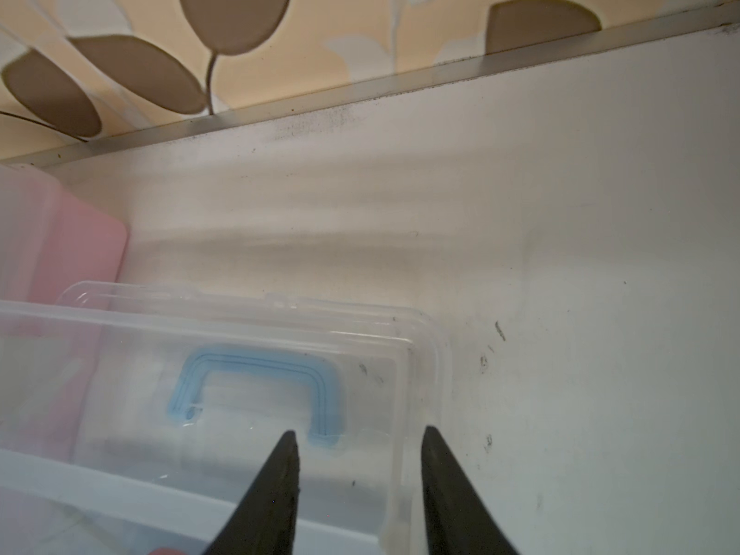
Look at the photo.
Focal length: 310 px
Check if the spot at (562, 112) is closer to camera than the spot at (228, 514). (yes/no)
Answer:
no
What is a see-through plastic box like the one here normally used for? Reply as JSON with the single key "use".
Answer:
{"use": "storing and carrying small items"}
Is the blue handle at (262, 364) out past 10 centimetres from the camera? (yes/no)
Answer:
yes
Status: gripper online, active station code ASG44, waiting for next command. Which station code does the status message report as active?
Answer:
Station code ASG44
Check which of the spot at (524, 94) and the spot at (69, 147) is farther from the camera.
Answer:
the spot at (69, 147)
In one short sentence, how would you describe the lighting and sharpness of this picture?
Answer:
The lighting is soft and rather dim, and the image looks slightly blurry.
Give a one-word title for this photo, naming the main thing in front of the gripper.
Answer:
Container
